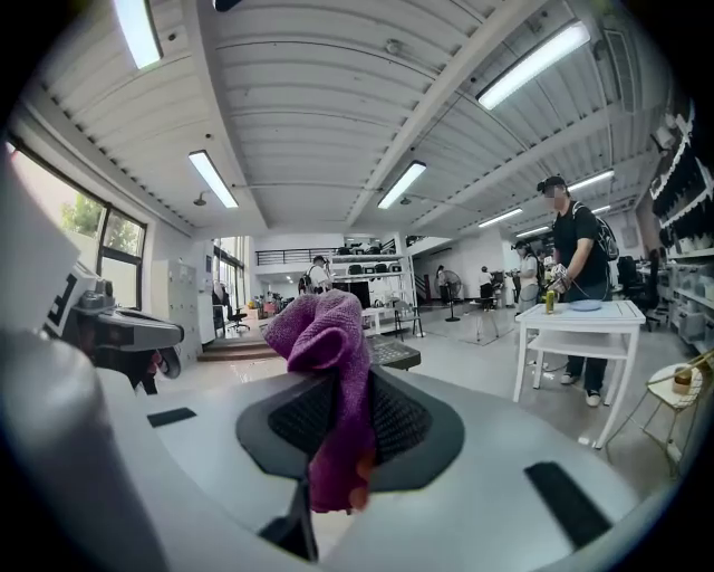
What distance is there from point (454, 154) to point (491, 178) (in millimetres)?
967

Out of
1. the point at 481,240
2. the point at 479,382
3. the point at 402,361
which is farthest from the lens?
the point at 481,240

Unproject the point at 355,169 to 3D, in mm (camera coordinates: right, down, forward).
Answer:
(-5, -1753, 2304)

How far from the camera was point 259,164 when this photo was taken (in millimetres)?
1876

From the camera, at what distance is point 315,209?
3426 millimetres

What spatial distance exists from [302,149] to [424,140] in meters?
1.571

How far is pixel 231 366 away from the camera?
7.818ft

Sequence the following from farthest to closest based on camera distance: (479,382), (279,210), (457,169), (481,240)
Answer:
1. (481,240)
2. (279,210)
3. (457,169)
4. (479,382)

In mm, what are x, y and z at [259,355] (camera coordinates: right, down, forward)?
(-1821, 1367, 2804)

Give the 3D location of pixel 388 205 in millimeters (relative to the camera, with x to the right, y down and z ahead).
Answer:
(583, -1384, 2790)

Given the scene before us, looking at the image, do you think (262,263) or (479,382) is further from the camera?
(262,263)

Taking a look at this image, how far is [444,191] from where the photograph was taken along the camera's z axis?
2939mm

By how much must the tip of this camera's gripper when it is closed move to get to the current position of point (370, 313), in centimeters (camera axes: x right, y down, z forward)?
(25.5, 43.2, 261.0)

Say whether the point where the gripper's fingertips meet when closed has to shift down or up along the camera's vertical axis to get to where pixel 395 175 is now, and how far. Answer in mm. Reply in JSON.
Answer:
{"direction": "up", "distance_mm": 1841}

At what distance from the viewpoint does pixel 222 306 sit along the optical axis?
4.164 metres

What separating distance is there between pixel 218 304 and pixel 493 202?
7.804 metres

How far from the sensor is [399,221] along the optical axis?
441.2 centimetres

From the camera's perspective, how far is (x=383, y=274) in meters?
3.780

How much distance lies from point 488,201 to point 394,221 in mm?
2420

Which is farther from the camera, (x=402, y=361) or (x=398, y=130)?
(x=398, y=130)

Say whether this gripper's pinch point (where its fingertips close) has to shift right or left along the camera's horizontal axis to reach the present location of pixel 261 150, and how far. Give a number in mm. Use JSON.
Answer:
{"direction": "left", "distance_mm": 1175}

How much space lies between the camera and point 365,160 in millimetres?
2121

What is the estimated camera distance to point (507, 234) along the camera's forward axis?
416.2 cm

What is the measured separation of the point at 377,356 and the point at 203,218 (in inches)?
170.32

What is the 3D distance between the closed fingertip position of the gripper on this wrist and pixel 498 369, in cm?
245.2

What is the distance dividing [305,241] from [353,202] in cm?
241.9

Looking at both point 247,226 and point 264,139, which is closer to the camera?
point 264,139
